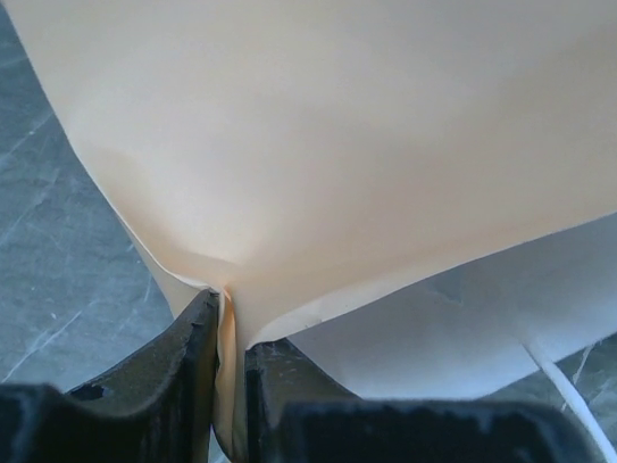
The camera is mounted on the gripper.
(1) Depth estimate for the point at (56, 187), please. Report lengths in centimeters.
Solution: 29.9 centimeters
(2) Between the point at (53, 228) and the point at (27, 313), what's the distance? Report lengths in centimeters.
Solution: 5.7 centimeters
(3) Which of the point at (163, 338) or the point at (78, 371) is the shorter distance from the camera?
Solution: The point at (163, 338)
